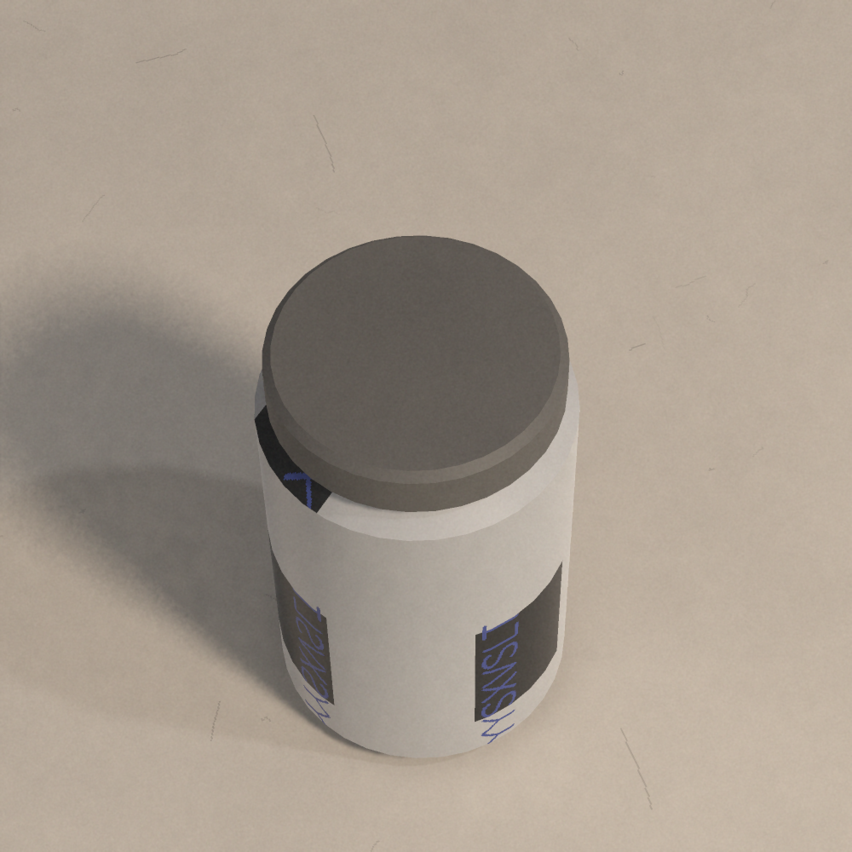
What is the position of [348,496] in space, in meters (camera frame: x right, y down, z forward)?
(-0.017, 0.015, 0.529)

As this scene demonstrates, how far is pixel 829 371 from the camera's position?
691 millimetres

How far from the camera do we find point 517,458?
526mm

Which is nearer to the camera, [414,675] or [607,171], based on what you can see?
[414,675]

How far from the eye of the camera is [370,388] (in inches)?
20.89

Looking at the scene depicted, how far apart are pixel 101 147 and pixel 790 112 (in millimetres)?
209

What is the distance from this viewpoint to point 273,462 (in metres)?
0.54

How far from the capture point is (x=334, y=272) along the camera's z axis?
0.55 m

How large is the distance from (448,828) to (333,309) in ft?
0.48

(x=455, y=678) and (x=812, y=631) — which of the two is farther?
(x=812, y=631)

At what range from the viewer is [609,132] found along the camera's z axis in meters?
0.74

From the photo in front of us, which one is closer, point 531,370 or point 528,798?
point 531,370

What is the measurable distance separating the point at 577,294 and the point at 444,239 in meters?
0.16

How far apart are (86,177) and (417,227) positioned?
0.10m

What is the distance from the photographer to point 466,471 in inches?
20.46

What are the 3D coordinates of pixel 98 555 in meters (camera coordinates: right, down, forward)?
(-0.088, 0.035, 0.659)

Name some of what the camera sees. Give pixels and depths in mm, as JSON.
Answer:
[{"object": "jar", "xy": [418, 492], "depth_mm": 522}]

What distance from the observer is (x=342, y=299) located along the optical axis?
1.786ft
